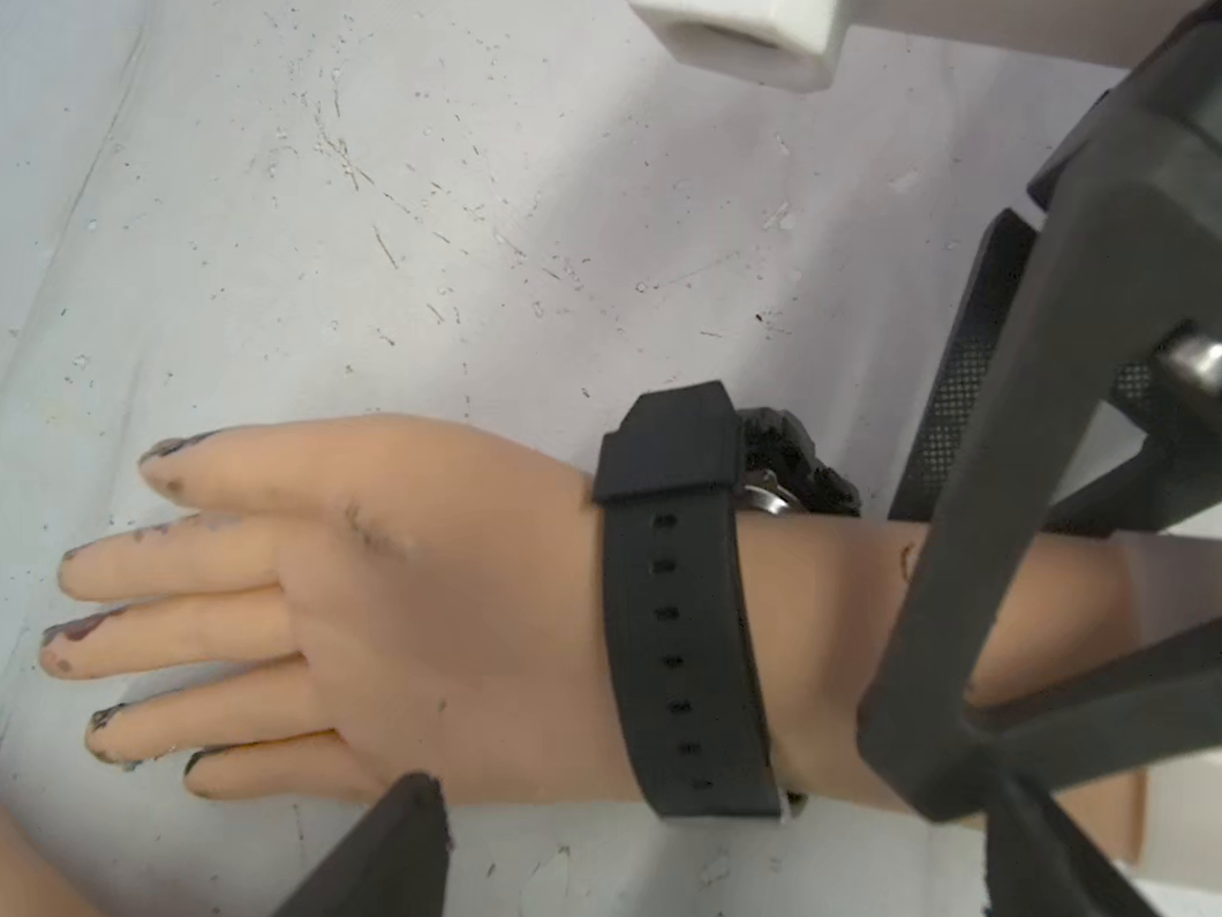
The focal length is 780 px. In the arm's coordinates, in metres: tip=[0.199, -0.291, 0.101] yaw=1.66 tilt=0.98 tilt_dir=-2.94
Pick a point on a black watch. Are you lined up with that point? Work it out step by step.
Black watch: at (674, 631)
Where the gripper would land if it went straight down: (769, 823)
Offset right in the picture ≈ -0.014 m
Offset up in the picture ≈ 0.027 m
Picture right, in the arm's axes = (cos(yaw), sin(yaw)) = (cos(1.66), sin(1.66)) = (-0.089, 0.996)
Picture up, in the arm's axes = (-sin(yaw), cos(yaw)) = (-0.996, -0.089)
Move = offset right × picture right + offset up × picture up = -0.014 × (-0.089, 0.996) + 0.027 × (-0.996, -0.089) = (-0.026, -0.016) m
New position = tip + move = (0.199, -0.291) + (-0.026, -0.016) = (0.173, -0.307) m
Length of the move = √((-0.026)² + (-0.016)²) = 0.031 m
Lined up (within 0.02 m)? 0.031 ≥ 0.02, so no
